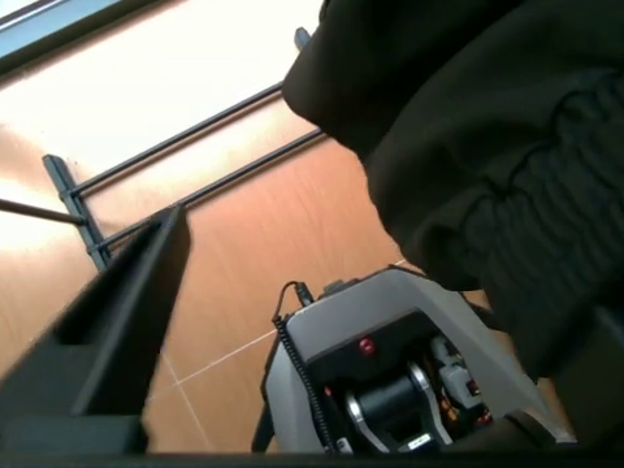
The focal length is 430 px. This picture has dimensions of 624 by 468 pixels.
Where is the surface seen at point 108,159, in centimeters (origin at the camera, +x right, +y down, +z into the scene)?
(-55.4, -20.4, 114.9)

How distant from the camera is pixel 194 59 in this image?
1183 mm

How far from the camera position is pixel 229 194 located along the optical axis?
1148mm

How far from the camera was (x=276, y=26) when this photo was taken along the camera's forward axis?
1.20 m

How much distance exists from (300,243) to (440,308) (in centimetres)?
42.4

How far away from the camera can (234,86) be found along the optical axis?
117.7 cm

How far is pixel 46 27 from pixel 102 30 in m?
0.14

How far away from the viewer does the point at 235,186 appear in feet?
3.77

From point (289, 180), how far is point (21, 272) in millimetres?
755

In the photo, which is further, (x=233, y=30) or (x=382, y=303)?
(x=233, y=30)

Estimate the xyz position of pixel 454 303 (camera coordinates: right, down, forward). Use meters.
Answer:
(0.293, 0.143, 0.870)

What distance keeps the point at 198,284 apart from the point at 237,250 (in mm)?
136

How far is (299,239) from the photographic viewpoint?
3.758 ft

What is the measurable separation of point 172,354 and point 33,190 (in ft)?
1.91

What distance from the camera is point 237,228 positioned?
114.2cm

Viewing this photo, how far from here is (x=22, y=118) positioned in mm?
1158

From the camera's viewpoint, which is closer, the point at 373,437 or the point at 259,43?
the point at 373,437

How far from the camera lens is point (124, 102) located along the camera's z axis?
1166 millimetres

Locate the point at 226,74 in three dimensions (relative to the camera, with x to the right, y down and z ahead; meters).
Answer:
(-0.238, -0.445, 1.180)

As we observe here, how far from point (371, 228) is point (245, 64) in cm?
57.7
